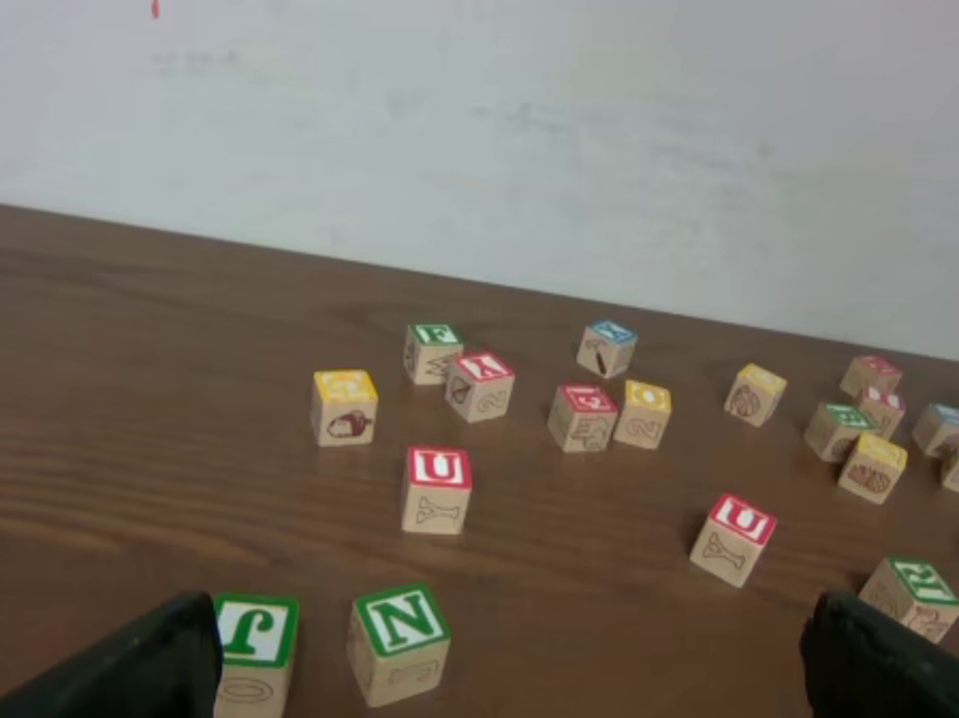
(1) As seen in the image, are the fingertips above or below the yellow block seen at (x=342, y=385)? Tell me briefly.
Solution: The fingertips appear below the yellow block seen at (x=342, y=385) in the image.
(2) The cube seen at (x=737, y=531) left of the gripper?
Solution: no
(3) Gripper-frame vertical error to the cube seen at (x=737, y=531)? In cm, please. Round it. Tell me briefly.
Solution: It's 15 cm down.
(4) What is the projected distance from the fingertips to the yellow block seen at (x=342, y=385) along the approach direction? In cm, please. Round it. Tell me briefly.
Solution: Approx. 27 cm.
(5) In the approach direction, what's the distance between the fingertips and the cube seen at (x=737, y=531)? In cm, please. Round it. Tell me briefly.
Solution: Approx. 21 cm.
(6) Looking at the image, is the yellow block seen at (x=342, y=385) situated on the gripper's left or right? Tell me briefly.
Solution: Easy: left.
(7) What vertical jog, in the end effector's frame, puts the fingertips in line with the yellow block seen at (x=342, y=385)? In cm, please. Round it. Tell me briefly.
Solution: It's 10 cm down in the gripper's frame.
